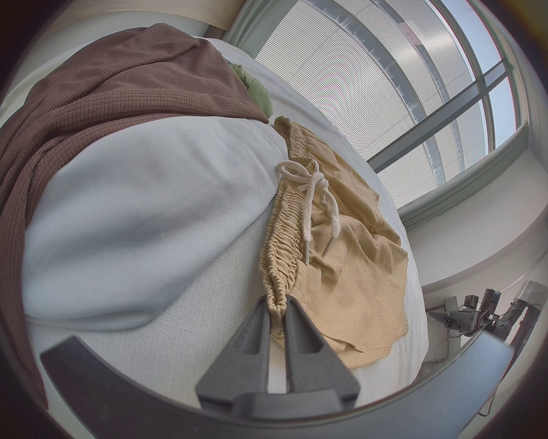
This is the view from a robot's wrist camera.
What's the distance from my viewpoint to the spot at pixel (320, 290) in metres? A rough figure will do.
0.13

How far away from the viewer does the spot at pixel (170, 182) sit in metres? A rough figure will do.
0.07

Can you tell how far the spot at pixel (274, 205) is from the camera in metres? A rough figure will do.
0.14

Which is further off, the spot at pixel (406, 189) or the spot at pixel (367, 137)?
spot at pixel (406, 189)

